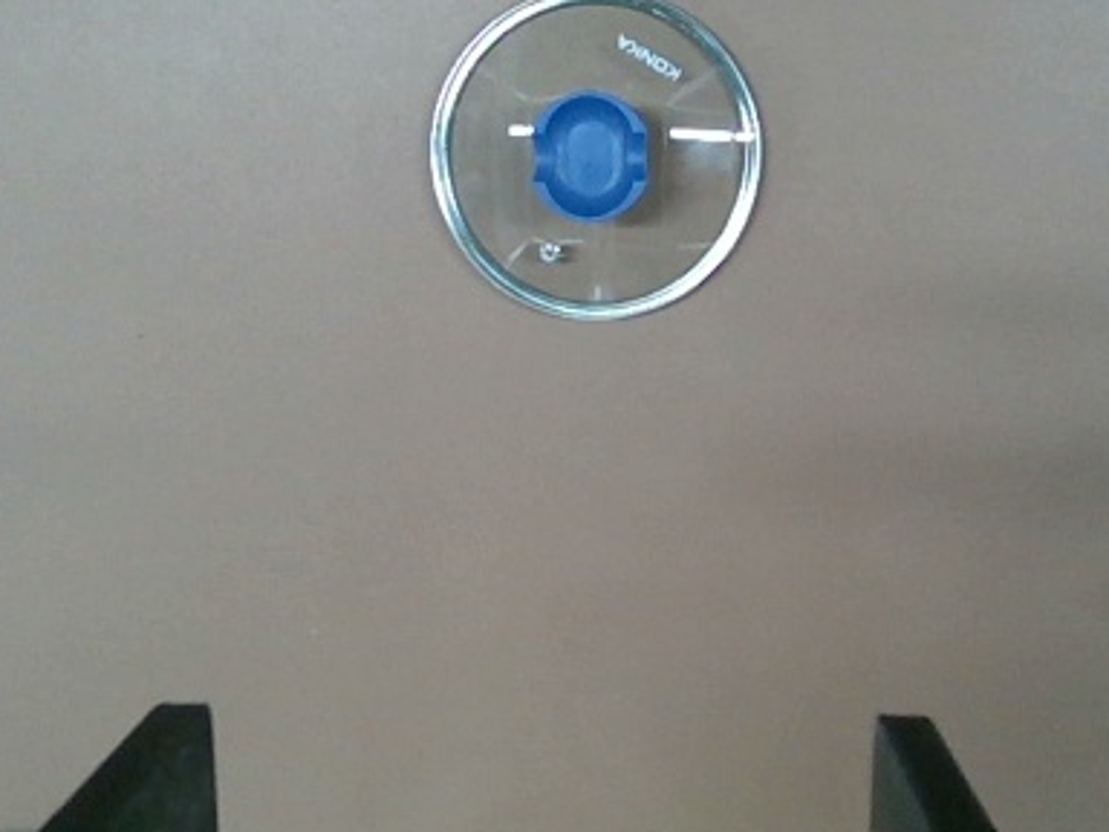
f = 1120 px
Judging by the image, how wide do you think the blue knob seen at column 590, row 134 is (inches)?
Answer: 2.1 inches
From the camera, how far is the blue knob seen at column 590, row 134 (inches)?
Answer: 21.0 inches
